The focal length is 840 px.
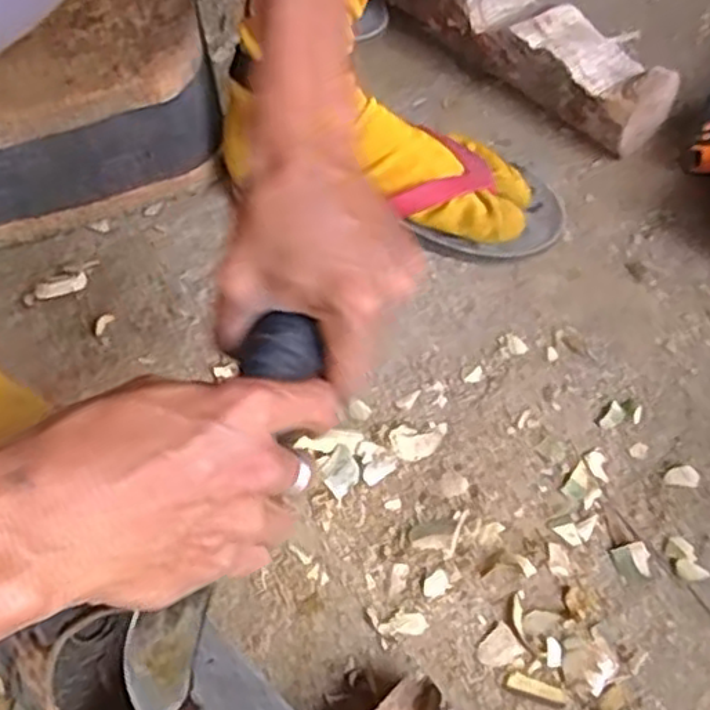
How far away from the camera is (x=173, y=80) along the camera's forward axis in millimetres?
558

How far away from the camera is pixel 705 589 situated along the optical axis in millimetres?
428

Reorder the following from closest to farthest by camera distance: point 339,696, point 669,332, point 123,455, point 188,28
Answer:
point 123,455 → point 339,696 → point 669,332 → point 188,28

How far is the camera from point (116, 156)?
0.58 meters

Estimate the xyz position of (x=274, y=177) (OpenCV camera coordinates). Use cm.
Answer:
(-3.2, -7.2, 34.9)

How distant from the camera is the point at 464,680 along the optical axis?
42.0 centimetres

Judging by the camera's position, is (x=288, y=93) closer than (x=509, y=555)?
Yes

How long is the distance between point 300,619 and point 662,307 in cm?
30.0

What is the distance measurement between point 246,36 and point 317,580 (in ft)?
1.08

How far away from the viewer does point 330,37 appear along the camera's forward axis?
338 millimetres

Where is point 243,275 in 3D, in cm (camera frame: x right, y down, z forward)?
(-4.4, -3.2, 34.9)

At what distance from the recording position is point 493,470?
0.48m

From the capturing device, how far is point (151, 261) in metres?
0.60

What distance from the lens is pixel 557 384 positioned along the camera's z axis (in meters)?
0.51

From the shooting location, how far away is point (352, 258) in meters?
0.34

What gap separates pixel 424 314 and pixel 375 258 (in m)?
0.21

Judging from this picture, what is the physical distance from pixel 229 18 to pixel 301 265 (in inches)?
19.70

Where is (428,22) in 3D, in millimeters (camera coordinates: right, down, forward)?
(61, -263, 668)

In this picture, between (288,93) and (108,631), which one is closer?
(288,93)

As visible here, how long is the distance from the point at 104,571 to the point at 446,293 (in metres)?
0.34

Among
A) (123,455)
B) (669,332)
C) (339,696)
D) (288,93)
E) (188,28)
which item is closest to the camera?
(123,455)

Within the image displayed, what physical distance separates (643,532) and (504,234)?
21.4cm

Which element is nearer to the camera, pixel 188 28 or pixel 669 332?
pixel 669 332
